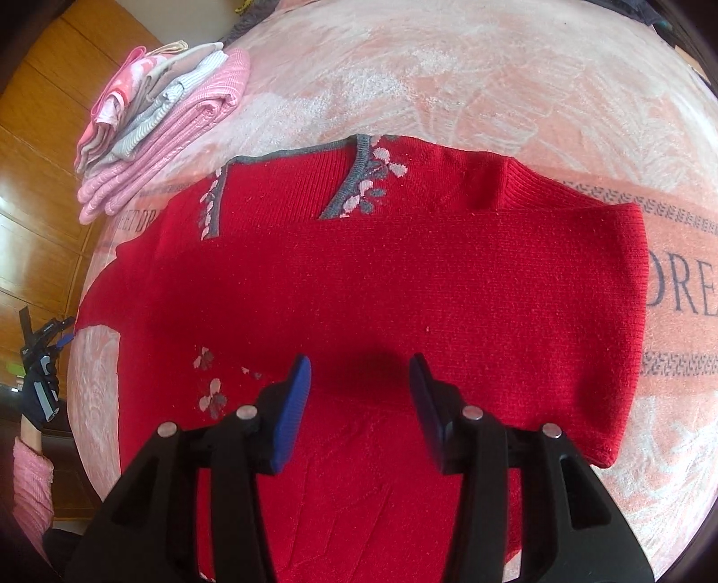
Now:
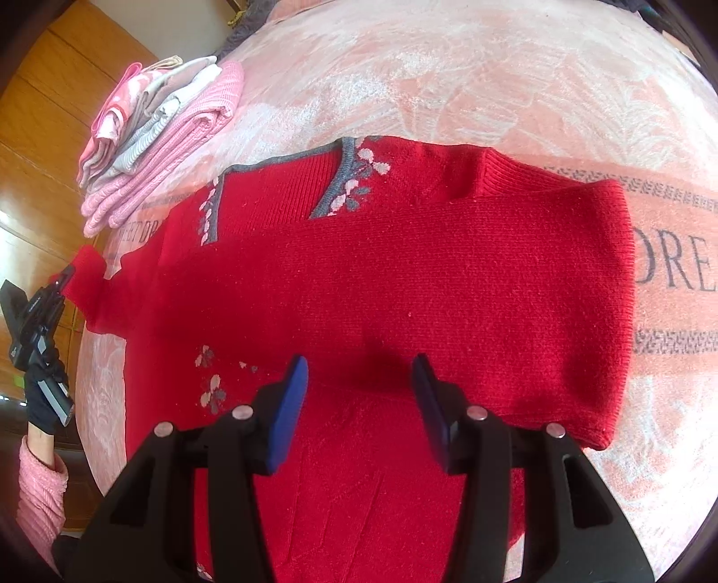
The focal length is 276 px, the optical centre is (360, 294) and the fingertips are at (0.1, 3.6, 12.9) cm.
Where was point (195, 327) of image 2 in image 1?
[193, 326]
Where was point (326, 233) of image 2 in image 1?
[338, 236]
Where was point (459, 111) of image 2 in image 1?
[478, 115]
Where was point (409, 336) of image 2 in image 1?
[426, 351]
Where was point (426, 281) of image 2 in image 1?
[445, 295]
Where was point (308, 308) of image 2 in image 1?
[318, 316]
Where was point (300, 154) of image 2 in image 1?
[310, 149]
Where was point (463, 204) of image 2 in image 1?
[485, 216]
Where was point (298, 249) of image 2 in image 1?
[307, 251]
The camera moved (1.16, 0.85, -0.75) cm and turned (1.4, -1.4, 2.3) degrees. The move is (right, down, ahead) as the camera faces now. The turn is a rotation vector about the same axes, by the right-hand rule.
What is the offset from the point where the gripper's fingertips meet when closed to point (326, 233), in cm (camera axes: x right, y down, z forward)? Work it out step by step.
Same point in image 1: (338, 236)
Lens distortion: small
Corrected for the turn = (338, 236) rotated by (-1.4, 1.4, -2.3) degrees = (343, 244)
Disparity in x = 343 - 326 = 17 px
Pixels from centre = 343 - 360 = -17 px
Depth = (focal length * move right - pixels from centre * move ahead) / disparity = (276 * 1.16 - (-17) * (-0.75)) / 17 = (320.16 - 12.75) / 17 = 307.41 / 17 = 18.1 cm
Right of the camera = (x - centre x) * depth / focal length = (326 - 360) * 18.1 / 276 = -2.2 cm
Down from the camera = (y - centre y) * depth / focal length = (233 - 294) * 18.1 / 276 = -4.0 cm
From the fingertips = (right, down, depth) - fingertips = (-2.2, -4.0, 18.1) - (0.1, 3.6, 12.9) = (-2.3, -7.6, 5.2) cm
Would closing now pinch that exact spot? no
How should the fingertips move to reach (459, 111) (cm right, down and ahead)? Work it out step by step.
Same point in image 1: (478, 115)
Lens distortion: too large to triangulate
Depth ~ 18.2 cm
Right of the camera ~ 8.3 cm
Down from the camera ~ -15.3 cm
From the fingertips = (right, down, depth) - fingertips = (8.3, -15.3, 18.2) - (0.1, 3.6, 12.9) = (8.2, -18.9, 5.3) cm
Would closing now pinch that exact spot? no
